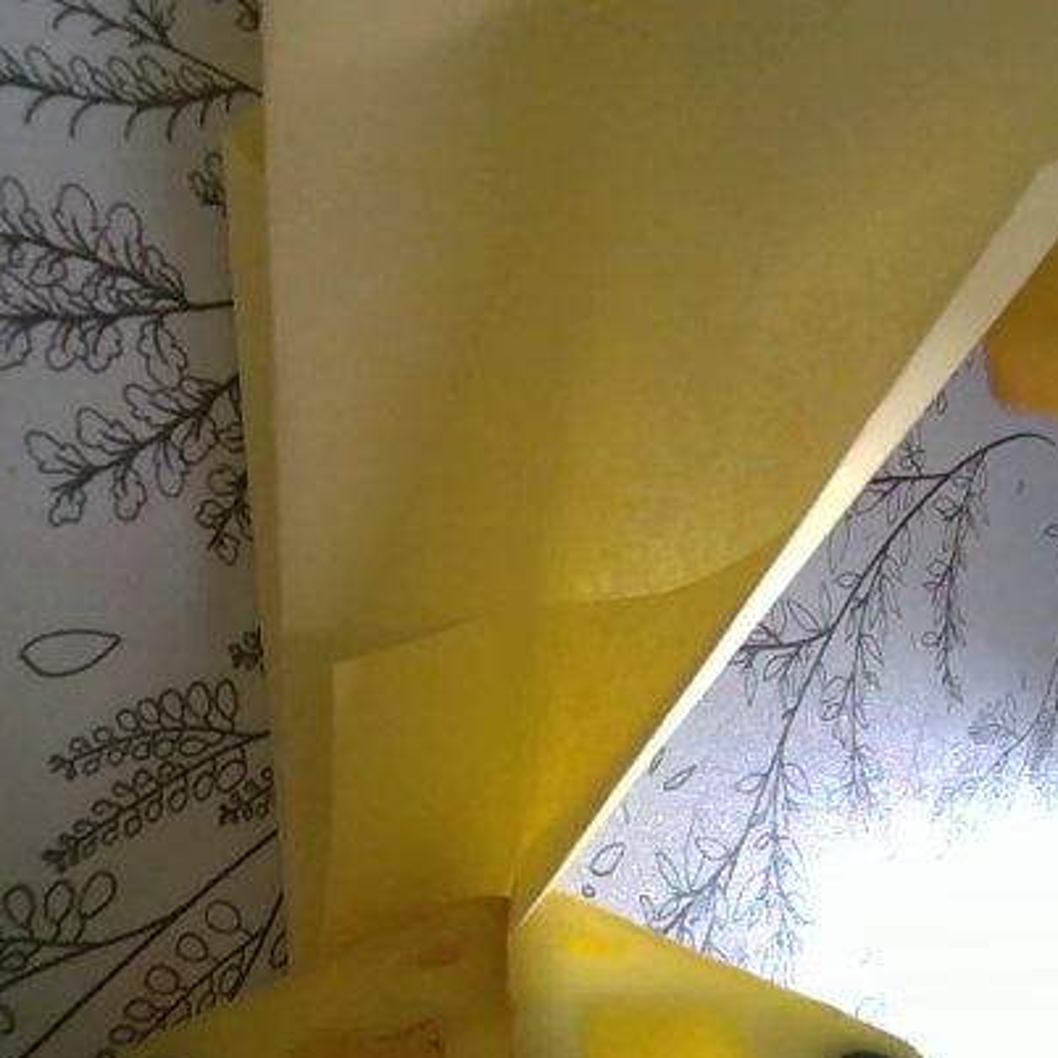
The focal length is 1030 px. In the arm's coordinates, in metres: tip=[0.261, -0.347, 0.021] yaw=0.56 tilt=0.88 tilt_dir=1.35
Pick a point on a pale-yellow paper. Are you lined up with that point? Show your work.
Pale-yellow paper: pixel (622, 232)
Going straight down, the gripper lands at: (475, 935)
Offset right in the image ≈ 0.001 m
Offset up in the image ≈ 0.063 m
Image right, in the arm's axes = (cos(yaw), sin(yaw)) = (cos(0.56), sin(0.56)) = (0.847, 0.531)
Image up, in the arm's axes = (-sin(yaw), cos(yaw)) = (-0.531, 0.847)
Move = offset right * image right + offset up * image up = 0.001 * (0.847, 0.531) + 0.063 * (-0.531, 0.847) = (-0.033, 0.054) m
Goal = tip + move = (0.261, -0.347) + (-0.033, 0.054) = (0.228, -0.293) m
Distance to move = sqrt((-0.033)^2 + 0.054^2) = 0.063 m
Lined up (within 0.02 m)? 0.063 >= 0.02, so no
